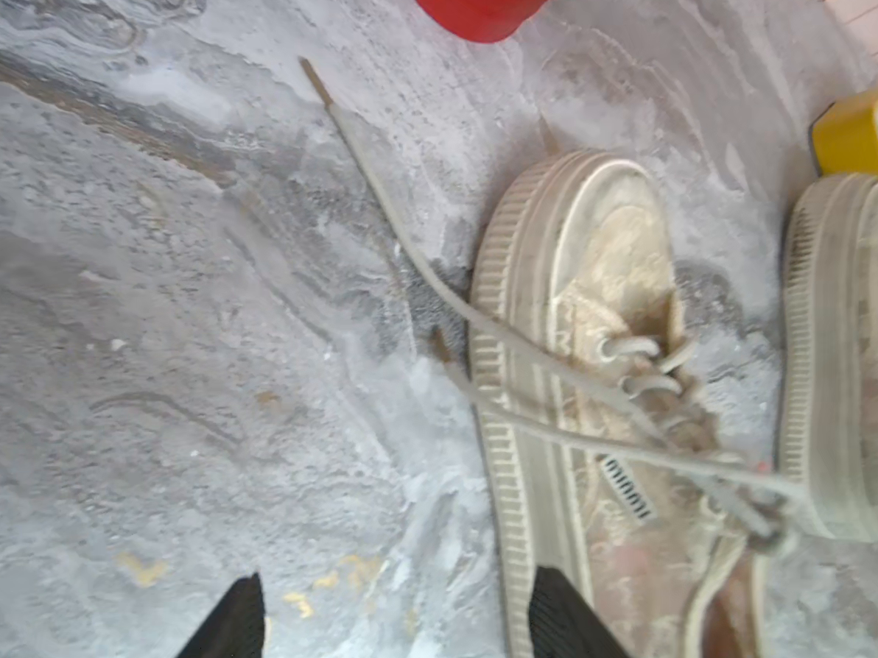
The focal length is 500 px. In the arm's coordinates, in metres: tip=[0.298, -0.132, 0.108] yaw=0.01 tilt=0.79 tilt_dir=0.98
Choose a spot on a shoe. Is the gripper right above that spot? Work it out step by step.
Shoe: at (568, 350)
Going straight down, the gripper lands at: (268, 502)
Offset right in the image ~ 0.101 m
Offset up in the image ~ 0.051 m
Image right, in the arm's axes = (cos(yaw), sin(yaw)) = (cos(0.01), sin(0.01)) = (1.000, 0.010)
Image up, in the arm's axes = (-sin(yaw), cos(yaw)) = (-0.010, 1.000)
Move = offset right * image right + offset up * image up = 0.101 * (1.000, 0.010) + 0.051 * (-0.010, 1.000) = (0.100, 0.052) m
New position = tip + move = (0.298, -0.132) + (0.100, 0.052) = (0.398, -0.080) m
Distance to move = sqrt(0.100**2 + 0.052**2) = 0.113 m
Lined up (within 0.02 m)? 0.113 >= 0.02, so no
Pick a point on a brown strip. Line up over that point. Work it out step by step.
Brown strip: at (730, 631)
Going straight down, the gripper lands at: (268, 502)
Offset right in the image ~ 0.146 m
Offset up in the image ~ -0.042 m
Image right, in the arm's axes = (cos(yaw), sin(yaw)) = (cos(0.01), sin(0.01)) = (1.000, 0.010)
Image up, in the arm's axes = (-sin(yaw), cos(yaw)) = (-0.010, 1.000)
Move = offset right * image right + offset up * image up = 0.146 * (1.000, 0.010) + (-0.042) * (-0.010, 1.000) = (0.146, -0.041) m
New position = tip + move = (0.298, -0.132) + (0.146, -0.041) = (0.444, -0.173) m
Distance to move = sqrt(0.146**2 + (-0.041)**2) = 0.152 m
Lined up before the move (within 0.02 m)? 0.152 >= 0.02, so no
